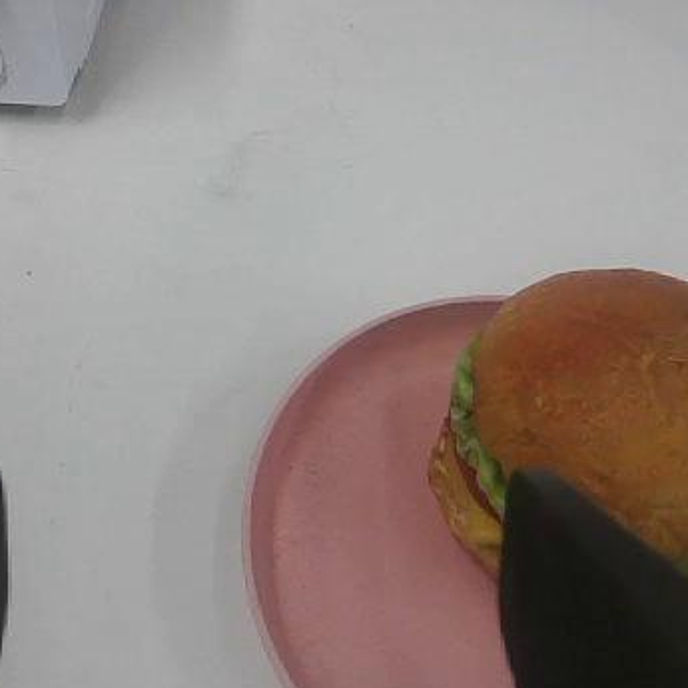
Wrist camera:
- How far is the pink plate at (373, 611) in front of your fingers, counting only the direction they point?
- 7.1 in.
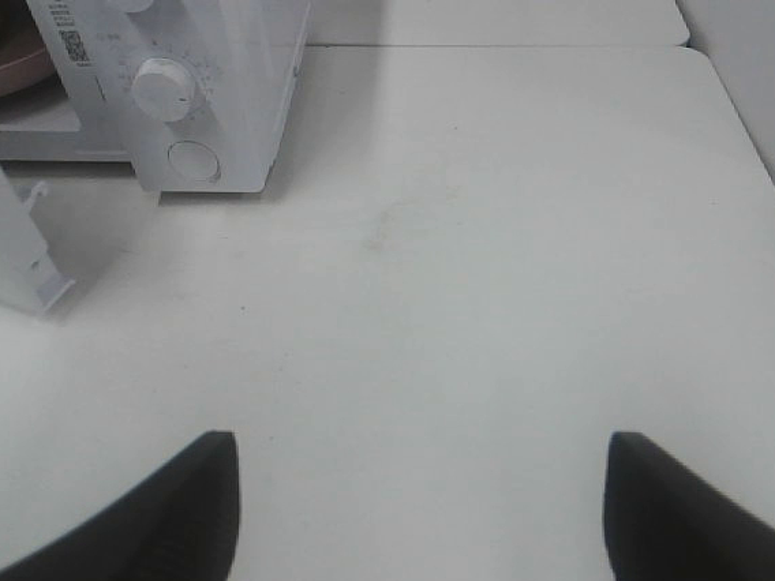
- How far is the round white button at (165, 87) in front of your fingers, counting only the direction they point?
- 14.0 in.
